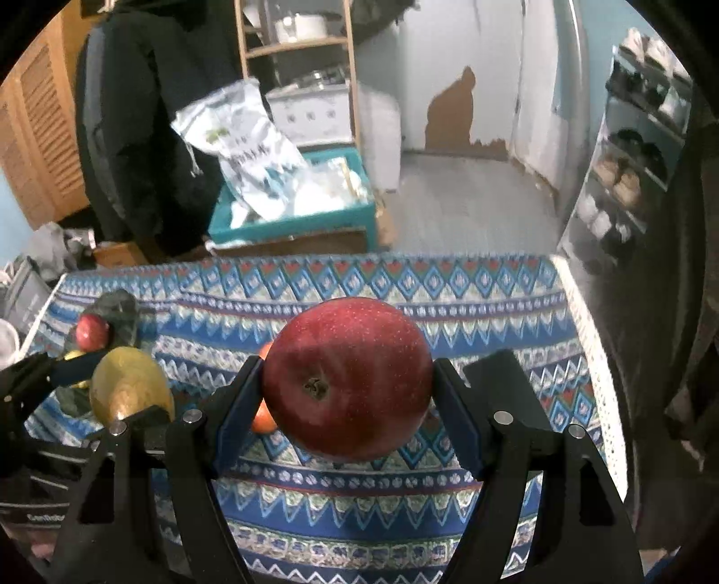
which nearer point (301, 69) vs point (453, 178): point (301, 69)
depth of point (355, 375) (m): 0.083
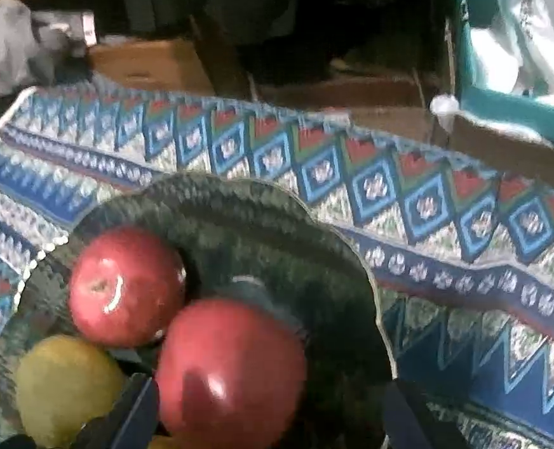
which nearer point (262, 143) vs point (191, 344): point (191, 344)
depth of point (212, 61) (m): 0.730
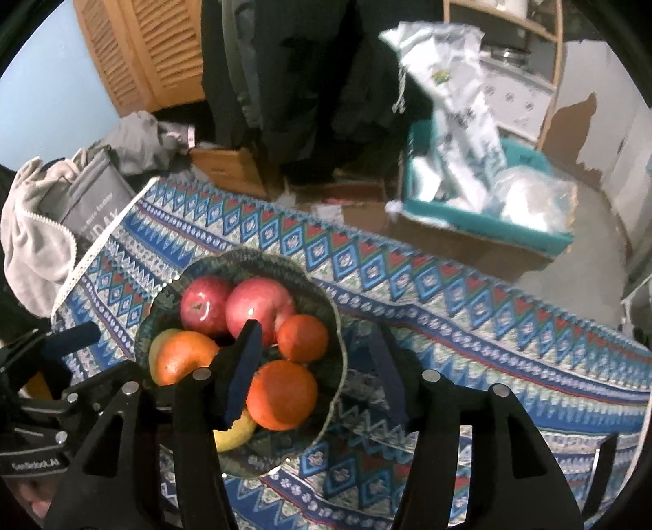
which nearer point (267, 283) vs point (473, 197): point (267, 283)
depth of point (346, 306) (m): 0.276
